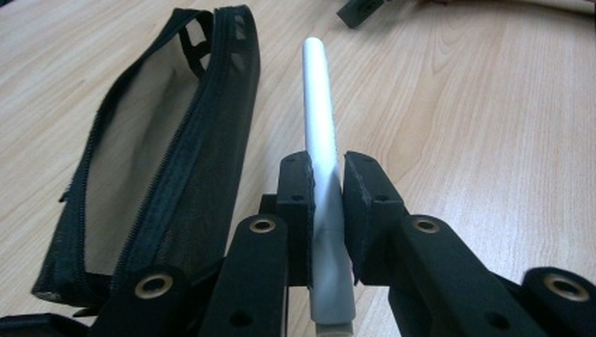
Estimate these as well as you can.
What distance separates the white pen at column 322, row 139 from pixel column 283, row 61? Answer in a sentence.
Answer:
Between the white pen at column 322, row 139 and pixel column 283, row 61, the distance is 18.6 cm.
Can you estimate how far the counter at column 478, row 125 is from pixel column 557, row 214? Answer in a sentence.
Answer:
Taking depth into account, pixel column 557, row 214 and the counter at column 478, row 125 are 7.9 cm apart.
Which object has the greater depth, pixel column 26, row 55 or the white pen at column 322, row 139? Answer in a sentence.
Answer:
Between pixel column 26, row 55 and the white pen at column 322, row 139, the object deeper in the scene is pixel column 26, row 55.
